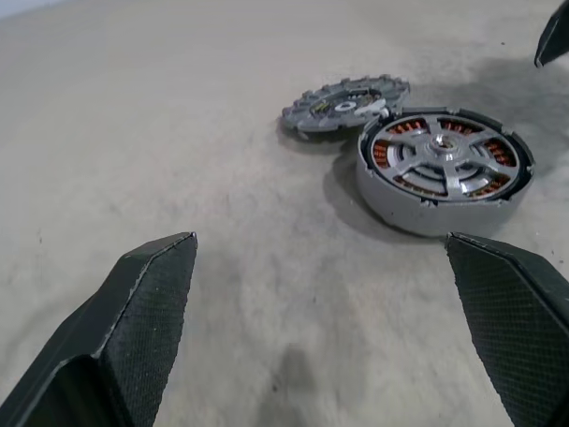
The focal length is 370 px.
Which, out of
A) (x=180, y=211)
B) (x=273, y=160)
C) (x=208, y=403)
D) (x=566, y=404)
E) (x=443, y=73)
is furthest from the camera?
(x=443, y=73)

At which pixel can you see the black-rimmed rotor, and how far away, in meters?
[445, 155], 0.205 meters

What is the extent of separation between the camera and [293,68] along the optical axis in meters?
0.349

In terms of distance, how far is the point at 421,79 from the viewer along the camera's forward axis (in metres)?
0.321

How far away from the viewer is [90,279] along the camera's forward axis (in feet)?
0.637

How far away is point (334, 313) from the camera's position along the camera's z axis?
6.79 inches

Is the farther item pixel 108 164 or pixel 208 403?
pixel 108 164

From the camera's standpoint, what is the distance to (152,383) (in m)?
0.074

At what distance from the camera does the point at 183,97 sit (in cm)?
32.2

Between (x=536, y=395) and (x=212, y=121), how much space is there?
270mm

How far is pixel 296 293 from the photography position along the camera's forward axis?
7.13 inches

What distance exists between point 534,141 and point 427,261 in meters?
0.143

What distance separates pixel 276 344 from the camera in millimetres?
164

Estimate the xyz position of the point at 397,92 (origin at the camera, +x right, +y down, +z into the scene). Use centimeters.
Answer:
(8.0, -8.6, 26.0)

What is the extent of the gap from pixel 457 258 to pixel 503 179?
11.9 cm

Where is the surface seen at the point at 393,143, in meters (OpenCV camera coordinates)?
(0.064, -0.041, 0.216)

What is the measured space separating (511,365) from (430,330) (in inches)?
3.73

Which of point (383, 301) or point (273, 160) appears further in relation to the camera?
point (273, 160)
